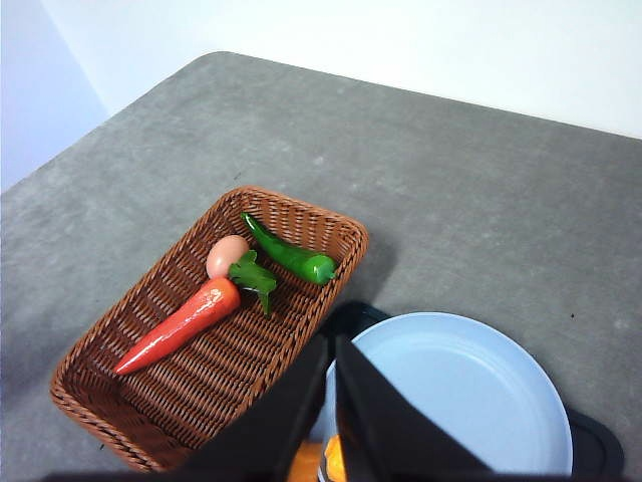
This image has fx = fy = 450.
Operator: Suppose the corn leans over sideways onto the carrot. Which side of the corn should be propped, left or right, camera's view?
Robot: left
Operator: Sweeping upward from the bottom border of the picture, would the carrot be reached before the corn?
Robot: no
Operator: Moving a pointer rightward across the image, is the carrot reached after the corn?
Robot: no
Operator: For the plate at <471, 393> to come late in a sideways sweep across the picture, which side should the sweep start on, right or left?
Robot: left
